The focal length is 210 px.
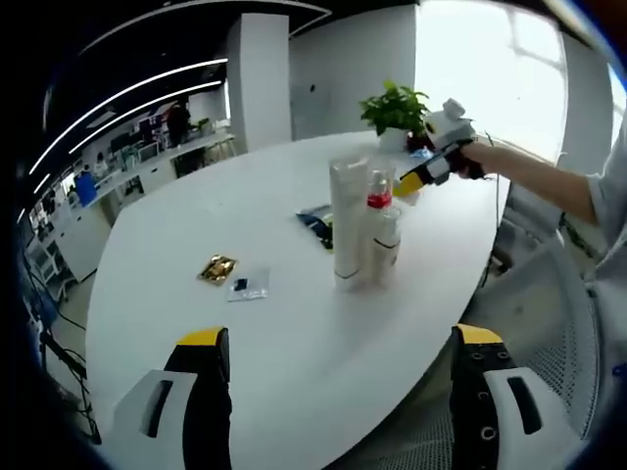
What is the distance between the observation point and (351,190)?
7.96 inches

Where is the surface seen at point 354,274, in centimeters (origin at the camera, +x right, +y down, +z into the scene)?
(2.7, 4.4, 27.6)

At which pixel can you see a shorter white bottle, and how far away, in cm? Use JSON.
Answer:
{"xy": [386, 245], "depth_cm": 24.4}

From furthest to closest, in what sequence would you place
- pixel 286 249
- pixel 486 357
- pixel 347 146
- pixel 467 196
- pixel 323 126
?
pixel 323 126, pixel 347 146, pixel 467 196, pixel 286 249, pixel 486 357

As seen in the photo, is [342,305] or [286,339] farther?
[342,305]

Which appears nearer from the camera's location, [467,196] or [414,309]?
[414,309]

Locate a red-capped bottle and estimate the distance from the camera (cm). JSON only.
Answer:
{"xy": [379, 200], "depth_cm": 24.1}

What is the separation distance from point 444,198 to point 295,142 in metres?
0.944

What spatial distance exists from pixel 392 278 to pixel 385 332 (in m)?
0.095

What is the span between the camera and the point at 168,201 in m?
0.582

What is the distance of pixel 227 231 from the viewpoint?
0.416 meters

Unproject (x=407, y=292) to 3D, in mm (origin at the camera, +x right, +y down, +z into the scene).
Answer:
(107, 75, 288)

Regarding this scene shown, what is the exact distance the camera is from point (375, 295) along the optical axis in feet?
0.942

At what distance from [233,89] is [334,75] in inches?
55.32

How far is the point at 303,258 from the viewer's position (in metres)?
0.349

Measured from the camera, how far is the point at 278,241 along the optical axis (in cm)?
38.7

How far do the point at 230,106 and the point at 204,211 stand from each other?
269.6 centimetres

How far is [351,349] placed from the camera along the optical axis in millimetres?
224

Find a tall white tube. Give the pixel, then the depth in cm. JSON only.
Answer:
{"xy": [348, 220], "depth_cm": 21.9}

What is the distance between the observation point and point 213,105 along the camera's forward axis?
3.460m
